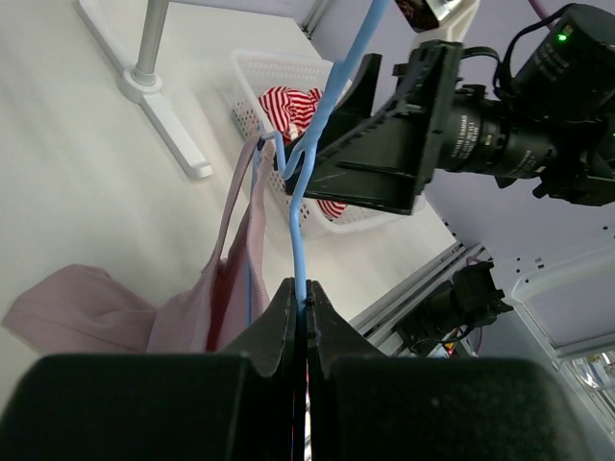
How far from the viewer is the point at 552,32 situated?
231mm

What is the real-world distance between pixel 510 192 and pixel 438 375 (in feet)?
2.944

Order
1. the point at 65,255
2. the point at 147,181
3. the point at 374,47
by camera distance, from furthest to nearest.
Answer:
the point at 374,47, the point at 147,181, the point at 65,255

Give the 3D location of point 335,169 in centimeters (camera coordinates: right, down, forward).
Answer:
(1.7, -4.0, 23.2)

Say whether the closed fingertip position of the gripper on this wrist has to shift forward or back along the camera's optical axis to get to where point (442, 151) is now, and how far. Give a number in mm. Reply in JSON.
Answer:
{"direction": "forward", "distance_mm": 111}

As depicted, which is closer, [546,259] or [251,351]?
[251,351]

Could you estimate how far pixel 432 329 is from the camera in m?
0.638

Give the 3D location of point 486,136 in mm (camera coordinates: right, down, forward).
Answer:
(124, -68, 260)

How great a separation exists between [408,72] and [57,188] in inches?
16.68

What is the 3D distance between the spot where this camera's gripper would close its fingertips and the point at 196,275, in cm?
36.3

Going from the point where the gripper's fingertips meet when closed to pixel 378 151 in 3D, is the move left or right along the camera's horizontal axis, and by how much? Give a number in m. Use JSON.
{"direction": "right", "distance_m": 0.044}

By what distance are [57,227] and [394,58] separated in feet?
2.634

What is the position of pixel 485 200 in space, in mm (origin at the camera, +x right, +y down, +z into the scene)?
(405, -77, 855)

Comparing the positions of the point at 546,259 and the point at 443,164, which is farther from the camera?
the point at 546,259

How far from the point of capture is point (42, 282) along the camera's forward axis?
38.4 centimetres

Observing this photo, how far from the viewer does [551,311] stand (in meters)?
0.828

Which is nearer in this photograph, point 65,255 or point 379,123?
point 379,123

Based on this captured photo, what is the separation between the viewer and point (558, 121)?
0.816ft

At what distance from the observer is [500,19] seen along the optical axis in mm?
730

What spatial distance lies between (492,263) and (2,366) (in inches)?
24.12

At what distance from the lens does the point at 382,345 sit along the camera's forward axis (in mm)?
586

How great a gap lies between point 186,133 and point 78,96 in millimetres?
151

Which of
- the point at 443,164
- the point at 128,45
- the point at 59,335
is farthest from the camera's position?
the point at 128,45

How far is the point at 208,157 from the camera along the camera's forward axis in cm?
58.8

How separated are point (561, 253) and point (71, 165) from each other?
655 mm

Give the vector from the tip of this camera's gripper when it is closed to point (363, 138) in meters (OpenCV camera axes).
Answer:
(0.035, -0.077, 0.077)

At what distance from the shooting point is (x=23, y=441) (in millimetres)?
29
